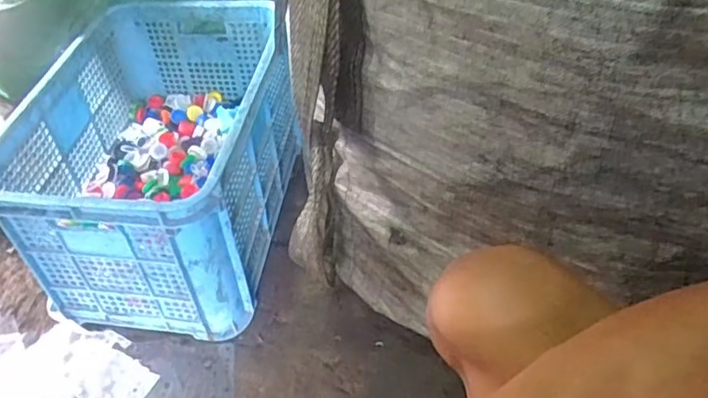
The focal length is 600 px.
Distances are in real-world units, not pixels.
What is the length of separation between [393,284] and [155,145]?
539 mm

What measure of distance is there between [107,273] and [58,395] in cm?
19.7

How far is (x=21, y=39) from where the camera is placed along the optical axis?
37.58 inches

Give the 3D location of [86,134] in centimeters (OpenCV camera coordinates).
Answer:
(-46.3, -11.1, 99.8)

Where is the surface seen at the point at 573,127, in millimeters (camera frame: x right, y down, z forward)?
(171, -57, 485)

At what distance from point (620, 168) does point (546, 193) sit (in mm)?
71

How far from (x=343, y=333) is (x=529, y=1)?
618 mm

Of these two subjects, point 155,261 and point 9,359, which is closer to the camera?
point 155,261

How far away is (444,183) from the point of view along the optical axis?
2.054ft

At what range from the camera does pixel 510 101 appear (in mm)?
505

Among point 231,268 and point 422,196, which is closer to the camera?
point 422,196

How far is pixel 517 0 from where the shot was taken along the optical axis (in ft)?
1.449

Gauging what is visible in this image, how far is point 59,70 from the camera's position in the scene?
0.926 m

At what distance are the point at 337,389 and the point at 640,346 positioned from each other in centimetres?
57.9

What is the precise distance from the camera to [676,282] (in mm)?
561

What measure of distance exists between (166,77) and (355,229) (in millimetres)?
548

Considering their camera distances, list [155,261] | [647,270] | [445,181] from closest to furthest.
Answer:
[647,270]
[445,181]
[155,261]

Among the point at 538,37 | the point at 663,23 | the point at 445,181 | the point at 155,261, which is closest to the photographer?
the point at 663,23

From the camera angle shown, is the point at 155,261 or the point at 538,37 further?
the point at 155,261

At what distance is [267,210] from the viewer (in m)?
1.009

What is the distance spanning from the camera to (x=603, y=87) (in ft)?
1.465

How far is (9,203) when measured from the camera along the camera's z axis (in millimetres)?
717

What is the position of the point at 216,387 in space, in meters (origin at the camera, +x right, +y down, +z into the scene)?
(-0.200, 0.271, 0.863)
